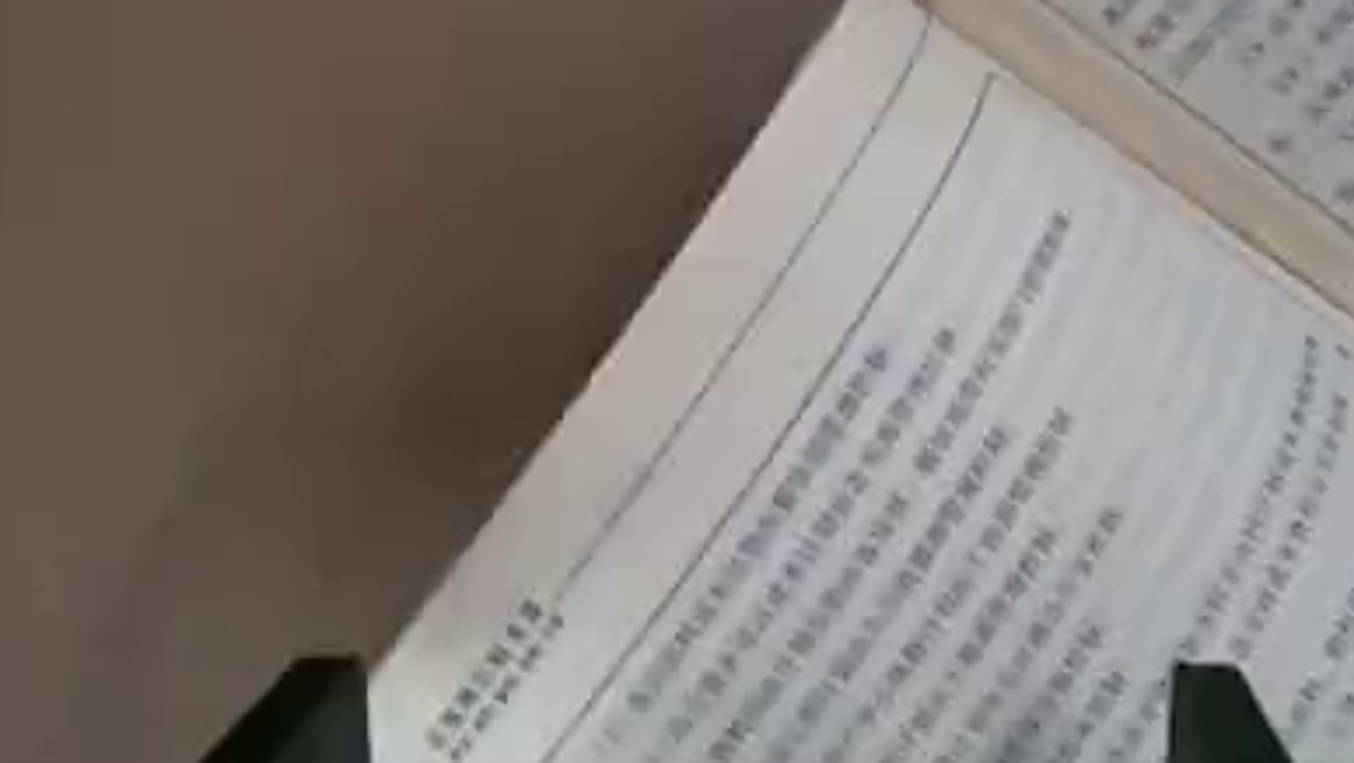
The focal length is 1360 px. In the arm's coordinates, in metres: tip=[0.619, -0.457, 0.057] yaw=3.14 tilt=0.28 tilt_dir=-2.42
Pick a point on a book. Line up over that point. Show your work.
Book: pixel (1345, 225)
Spot straight below the gripper: (755, 641)
Gap right in the picture ≈ 0.095 m
Gap up in the picture ≈ 0.056 m
Picture right, in the arm's axes = (cos(yaw), sin(yaw)) = (cos(3.14), sin(3.14)) = (-1.000, 0.002)
Picture up, in the arm's axes = (-sin(yaw), cos(yaw)) = (-0.002, -1.000)
Move = gap right × picture right + gap up × picture up = 0.095 × (-1.000, 0.002) + 0.056 × (-0.002, -1.000) = (-0.095, -0.056) m
Target = tip + move = (0.619, -0.457) + (-0.095, -0.056) = (0.524, -0.513) m
Length of the move = √((-0.095)² + (-0.056)²) = 0.110 m
Lined up before moving (within 0.02 m)? 0.110 ≥ 0.02, so no
